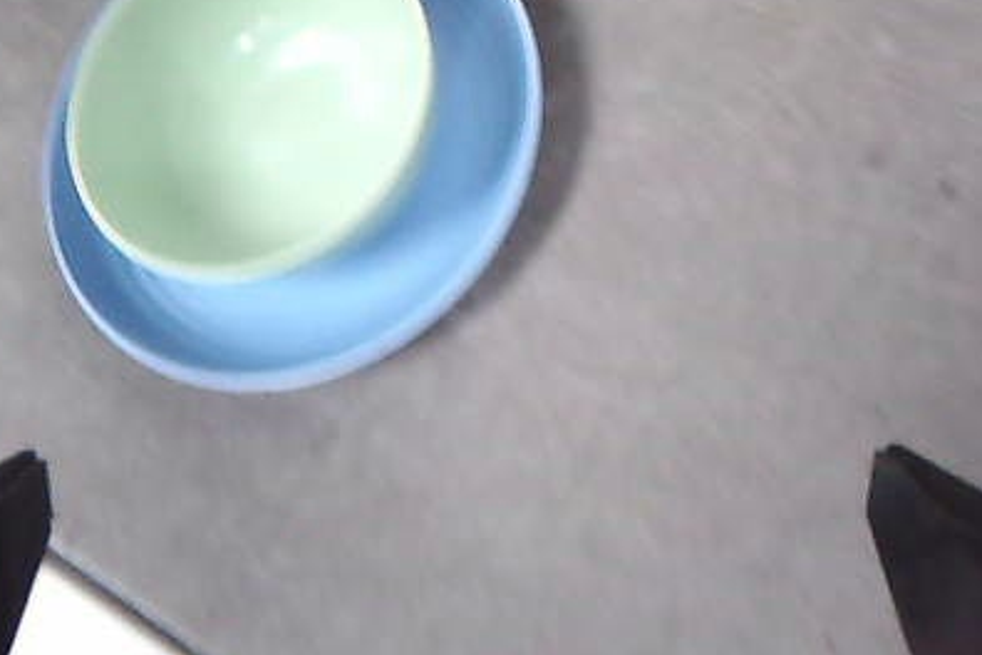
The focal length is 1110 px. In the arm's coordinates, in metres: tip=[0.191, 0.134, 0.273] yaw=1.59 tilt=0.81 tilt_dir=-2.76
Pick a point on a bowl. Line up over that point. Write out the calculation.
Bowl: pixel (246, 95)
Going straight down, the gripper lands at: (739, 598)
Gap right in the image ~ -0.169 m
Gap up in the image ~ 0.186 m
Image right, in the arm's axes = (cos(yaw), sin(yaw)) = (cos(1.59), sin(1.59)) = (-0.019, 1.000)
Image up, in the arm's axes = (-sin(yaw), cos(yaw)) = (-1.000, -0.019)
Move = gap right * image right + gap up * image up = -0.169 * (-0.019, 1.000) + 0.186 * (-1.000, -0.019) = (-0.183, -0.173) m
Target = tip + move = (0.191, 0.134) + (-0.183, -0.173) = (0.008, -0.039) m
Length of the move = sqrt((-0.183)**2 + (-0.173)**2) = 0.252 m
Lined up before moving (within 0.02 m)? 0.252 >= 0.02, so no
